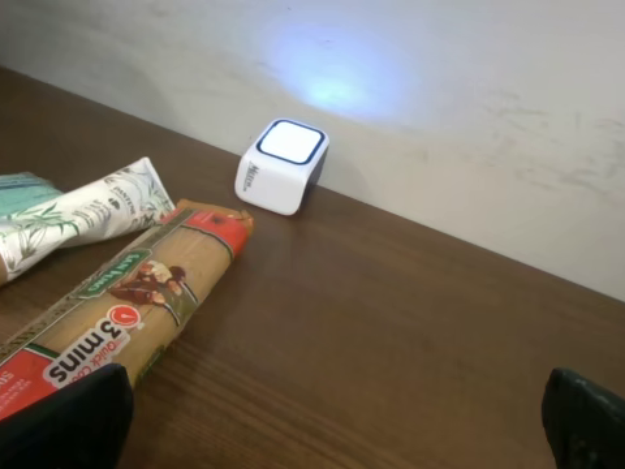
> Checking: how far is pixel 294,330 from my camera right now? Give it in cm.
It's 37.1 centimeters away.
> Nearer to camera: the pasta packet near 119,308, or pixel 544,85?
The pasta packet near 119,308.
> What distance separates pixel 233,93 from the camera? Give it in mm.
Roughly 662 millimeters.
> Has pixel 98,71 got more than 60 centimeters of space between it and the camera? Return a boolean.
True
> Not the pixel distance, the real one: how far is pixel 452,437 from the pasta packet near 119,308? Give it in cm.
My estimate is 25.7 centimeters.
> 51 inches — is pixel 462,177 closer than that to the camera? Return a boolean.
True
